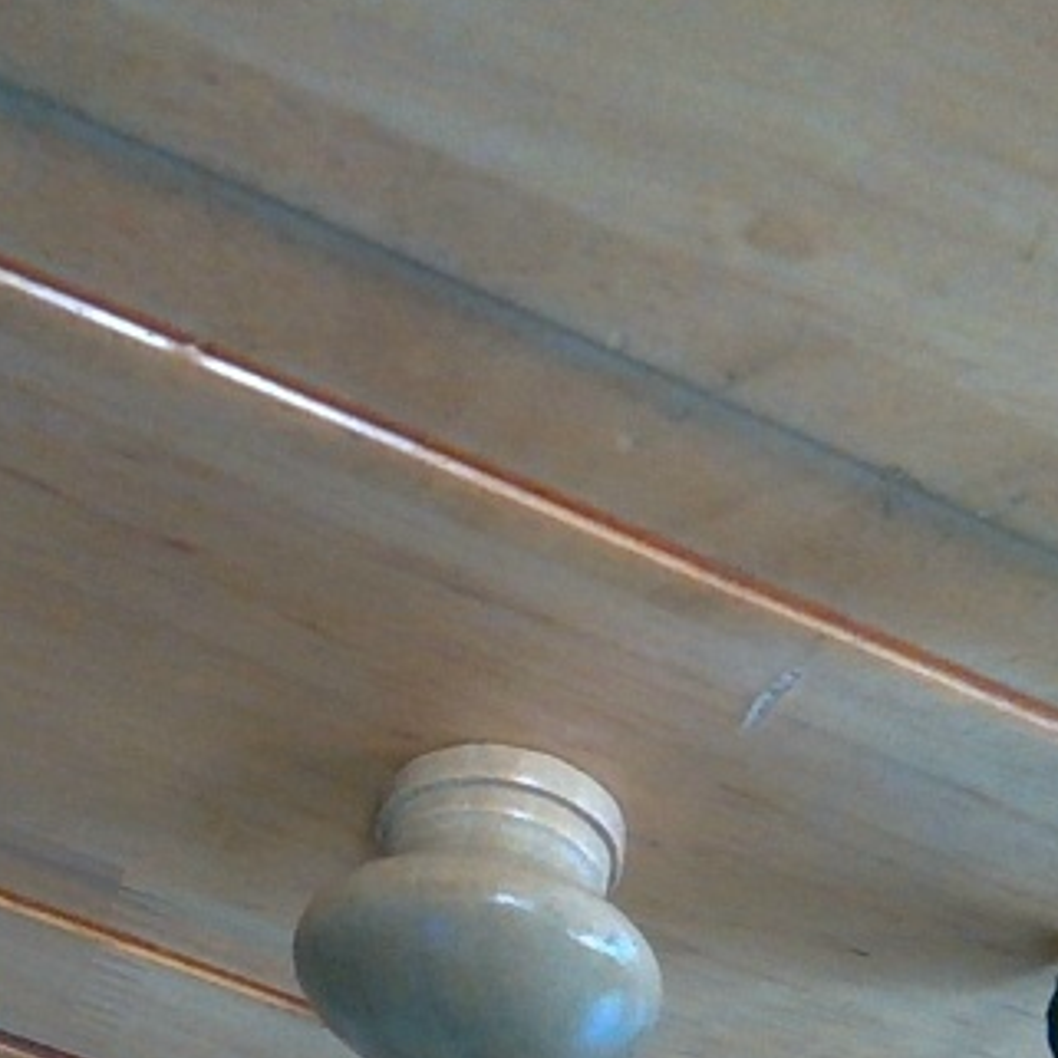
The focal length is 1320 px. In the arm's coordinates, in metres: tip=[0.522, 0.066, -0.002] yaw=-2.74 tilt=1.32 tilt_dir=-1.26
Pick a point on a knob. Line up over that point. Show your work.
Knob: pixel (479, 940)
Spot straight below the gripper: (487, 976)
Offset right in the picture ~ -0.007 m
Offset up in the picture ~ -0.008 m, ignoring height (the point only appears above the landing spot because of the viewpoint)
Picture right, in the arm's axes = (cos(yaw), sin(yaw)) = (cos(-2.74), sin(-2.74)) = (-0.920, -0.391)
Picture up, in the arm's axes = (-sin(yaw), cos(yaw)) = (0.391, -0.920)
Move = offset right * picture right + offset up * picture up = -0.007 * (-0.920, -0.391) + (-0.008) * (0.391, -0.920) = (0.003, 0.010) m
Target = tip + move = (0.522, 0.066) + (0.003, 0.010) = (0.525, 0.076) m
Length of the move = sqrt(0.003**2 + 0.010**2) = 0.010 m
Lined up before moving (within 0.02 m)? 0.010 < 0.02, so yes
